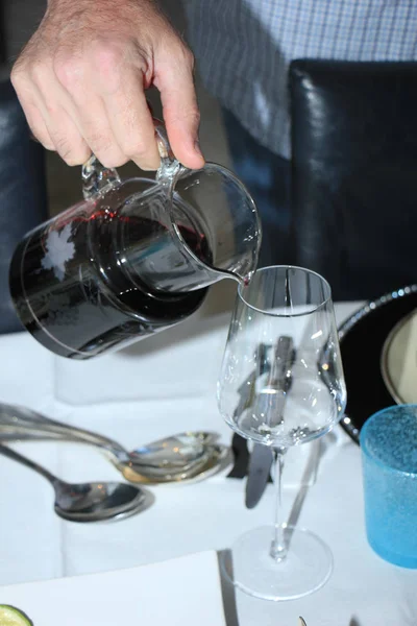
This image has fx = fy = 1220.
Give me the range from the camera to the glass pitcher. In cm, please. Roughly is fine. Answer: 82 cm
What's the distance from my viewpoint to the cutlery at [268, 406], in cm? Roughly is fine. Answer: 81 cm
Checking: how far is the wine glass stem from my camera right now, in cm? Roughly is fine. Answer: 84 cm
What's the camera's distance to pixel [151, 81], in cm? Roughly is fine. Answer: 86 cm
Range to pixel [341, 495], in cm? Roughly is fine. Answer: 88 cm
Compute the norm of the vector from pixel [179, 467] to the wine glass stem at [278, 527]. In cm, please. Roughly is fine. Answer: 10 cm
